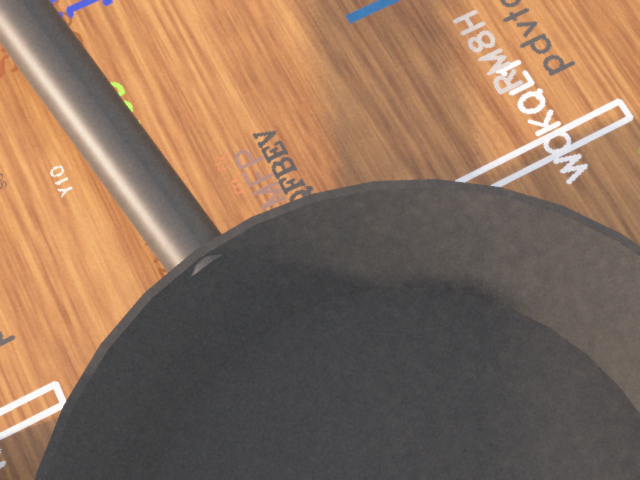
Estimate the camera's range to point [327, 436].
11.9 inches
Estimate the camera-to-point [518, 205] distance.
11.2 inches
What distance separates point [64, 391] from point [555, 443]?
6.8 inches
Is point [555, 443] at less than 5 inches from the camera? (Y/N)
N
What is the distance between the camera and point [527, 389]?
12.1 inches
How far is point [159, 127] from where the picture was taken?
13.4 inches
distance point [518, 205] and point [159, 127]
5.6 inches
